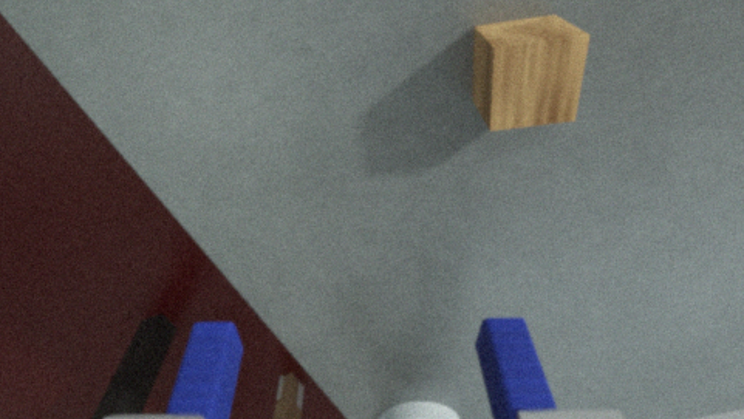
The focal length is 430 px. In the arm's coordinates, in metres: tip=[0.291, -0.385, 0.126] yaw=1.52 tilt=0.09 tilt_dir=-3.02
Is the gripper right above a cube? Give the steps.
Cube: pixel (528, 71)
Where the gripper would land: (357, 95)
Error right in the picture ≈ 0.082 m
Error up in the picture ≈ 0.027 m
Picture right, in the arm's axes = (cos(yaw), sin(yaw)) = (cos(1.52), sin(1.52)) = (0.051, 0.999)
Picture up, in the arm's axes = (-sin(yaw), cos(yaw)) = (-0.999, 0.051)
Move = error right × picture right + error up × picture up = 0.082 × (0.051, 0.999) + 0.027 × (-0.999, 0.051) = (-0.023, 0.083) m
Target = tip + move = (0.291, -0.385) + (-0.023, 0.083) = (0.268, -0.302) m
Length of the move = √((-0.023)² + 0.083²) = 0.086 m
Lined up (within 0.02 m)? 0.086 ≥ 0.02, so no
